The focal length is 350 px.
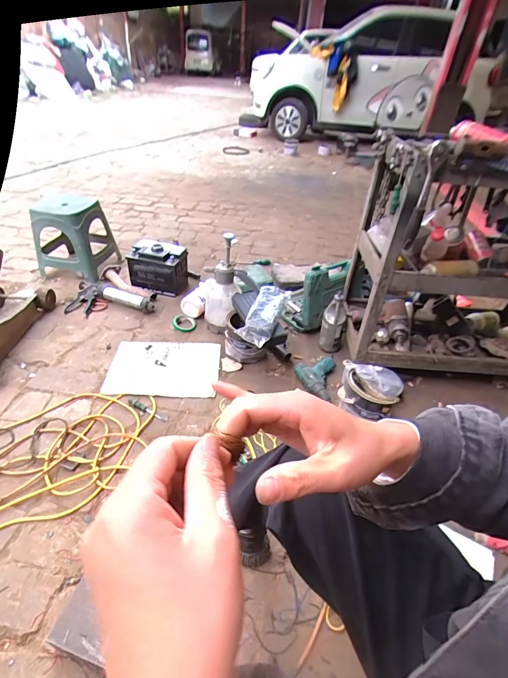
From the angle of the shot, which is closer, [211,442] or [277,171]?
[211,442]

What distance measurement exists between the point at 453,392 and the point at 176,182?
2.086 meters

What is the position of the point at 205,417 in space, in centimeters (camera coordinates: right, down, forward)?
(-15.0, 24.0, 107.5)

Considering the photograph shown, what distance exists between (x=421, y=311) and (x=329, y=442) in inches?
49.62

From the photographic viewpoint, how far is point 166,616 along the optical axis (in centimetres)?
13.2

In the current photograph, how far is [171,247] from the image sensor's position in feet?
4.723

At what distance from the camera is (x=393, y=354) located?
1.158 metres

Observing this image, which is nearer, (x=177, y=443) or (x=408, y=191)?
(x=177, y=443)

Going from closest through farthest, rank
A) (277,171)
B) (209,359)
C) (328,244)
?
(209,359), (328,244), (277,171)

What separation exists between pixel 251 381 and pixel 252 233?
42.31 inches

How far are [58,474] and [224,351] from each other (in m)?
0.617

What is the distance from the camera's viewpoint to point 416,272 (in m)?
0.988

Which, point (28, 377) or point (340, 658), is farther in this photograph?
point (28, 377)

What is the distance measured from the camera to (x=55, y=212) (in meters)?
1.348

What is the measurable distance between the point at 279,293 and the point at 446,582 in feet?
3.097

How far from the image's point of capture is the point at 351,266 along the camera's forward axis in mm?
1303

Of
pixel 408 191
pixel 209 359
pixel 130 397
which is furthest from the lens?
pixel 209 359

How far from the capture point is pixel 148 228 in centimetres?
189.2

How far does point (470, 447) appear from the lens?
0.942ft

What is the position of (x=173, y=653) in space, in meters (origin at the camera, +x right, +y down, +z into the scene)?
(-0.030, 0.115, 0.127)

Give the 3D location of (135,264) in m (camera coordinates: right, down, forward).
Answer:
(-0.486, -0.308, 1.437)

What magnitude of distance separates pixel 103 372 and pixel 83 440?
0.263 m

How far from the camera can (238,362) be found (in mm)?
1235
